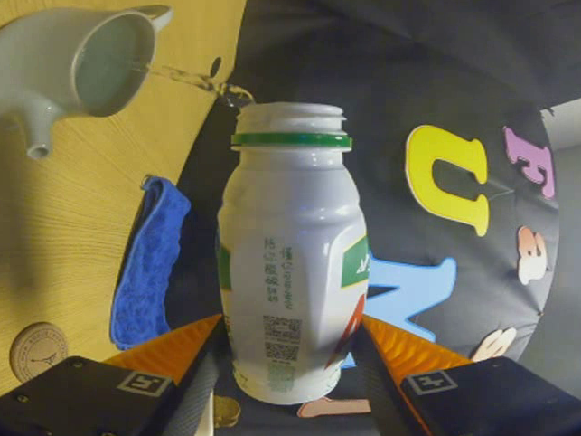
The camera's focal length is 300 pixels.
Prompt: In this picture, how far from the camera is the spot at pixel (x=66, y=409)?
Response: Depth: 44 millimeters.

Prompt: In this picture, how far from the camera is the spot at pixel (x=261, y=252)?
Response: Depth: 93 millimeters.

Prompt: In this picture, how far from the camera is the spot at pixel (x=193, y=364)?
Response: Depth: 94 millimeters.

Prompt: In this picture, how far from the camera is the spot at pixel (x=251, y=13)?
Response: Depth: 527 millimeters.

